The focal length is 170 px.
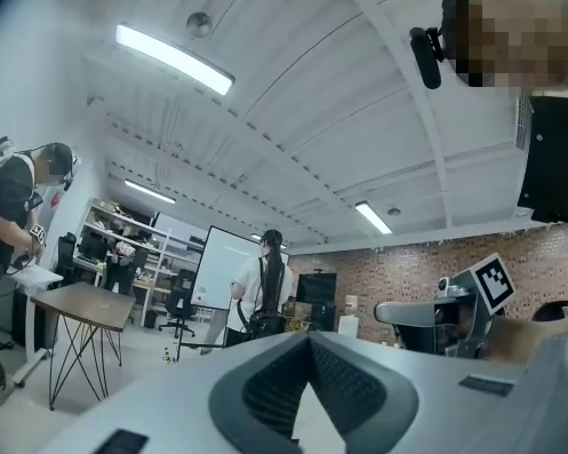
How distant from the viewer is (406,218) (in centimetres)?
363.8

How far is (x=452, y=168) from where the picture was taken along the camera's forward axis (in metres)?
1.917

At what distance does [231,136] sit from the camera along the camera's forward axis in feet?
8.404

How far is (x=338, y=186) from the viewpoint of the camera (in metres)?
3.199

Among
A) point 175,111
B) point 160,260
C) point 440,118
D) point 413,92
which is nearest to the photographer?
point 413,92

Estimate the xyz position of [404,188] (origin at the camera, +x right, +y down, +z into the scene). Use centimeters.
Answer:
(218.7, -75.9, 272.3)

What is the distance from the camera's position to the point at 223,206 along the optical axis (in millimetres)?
5149

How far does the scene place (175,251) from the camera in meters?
5.805

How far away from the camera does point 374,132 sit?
1.928 meters

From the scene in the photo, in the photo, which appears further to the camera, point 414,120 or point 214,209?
point 214,209

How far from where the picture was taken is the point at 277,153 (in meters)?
2.589

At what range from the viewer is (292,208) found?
4.450 m

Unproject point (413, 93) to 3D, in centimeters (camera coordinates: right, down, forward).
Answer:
(118.3, -133.1, 116.9)

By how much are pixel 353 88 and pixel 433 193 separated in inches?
94.74

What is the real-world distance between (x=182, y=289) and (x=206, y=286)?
1.678 meters

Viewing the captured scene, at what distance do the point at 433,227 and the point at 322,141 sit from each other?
341.0 centimetres

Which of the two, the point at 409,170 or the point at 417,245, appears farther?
the point at 417,245

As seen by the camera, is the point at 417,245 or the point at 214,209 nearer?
the point at 417,245

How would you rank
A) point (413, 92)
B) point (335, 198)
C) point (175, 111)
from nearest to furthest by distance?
point (413, 92) → point (175, 111) → point (335, 198)

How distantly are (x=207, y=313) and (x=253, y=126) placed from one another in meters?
4.833

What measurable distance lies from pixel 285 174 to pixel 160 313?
458.1cm

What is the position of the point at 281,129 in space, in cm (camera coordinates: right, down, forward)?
(-5.5, -136.0, 228.3)

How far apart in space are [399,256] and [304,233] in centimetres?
298.2
